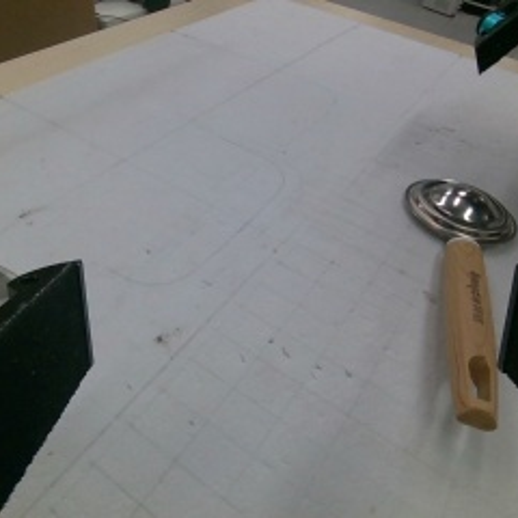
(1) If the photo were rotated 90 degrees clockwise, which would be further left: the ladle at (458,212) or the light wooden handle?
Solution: the light wooden handle
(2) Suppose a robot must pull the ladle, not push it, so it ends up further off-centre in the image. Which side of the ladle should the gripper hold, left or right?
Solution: right
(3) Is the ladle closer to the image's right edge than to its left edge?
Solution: yes
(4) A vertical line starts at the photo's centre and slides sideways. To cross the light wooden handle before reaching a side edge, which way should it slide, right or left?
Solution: right
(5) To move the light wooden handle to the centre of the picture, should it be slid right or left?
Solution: left
